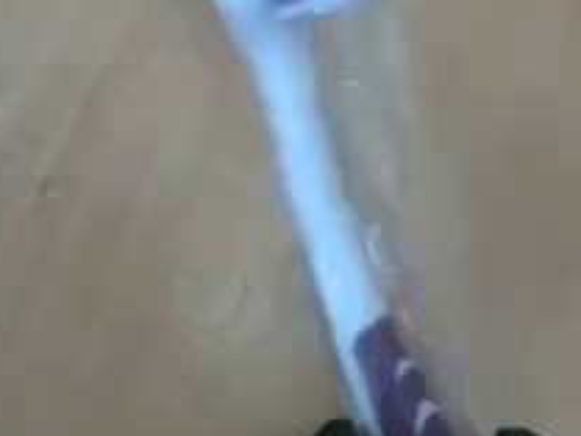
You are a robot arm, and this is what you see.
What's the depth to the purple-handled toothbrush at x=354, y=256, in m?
0.089
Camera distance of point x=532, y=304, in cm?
9.4
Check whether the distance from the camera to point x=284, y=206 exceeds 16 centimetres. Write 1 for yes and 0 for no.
0
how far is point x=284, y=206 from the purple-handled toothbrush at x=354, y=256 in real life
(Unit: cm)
0.8
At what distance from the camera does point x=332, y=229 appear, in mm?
88
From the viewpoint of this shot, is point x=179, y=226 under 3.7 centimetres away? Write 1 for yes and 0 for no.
0
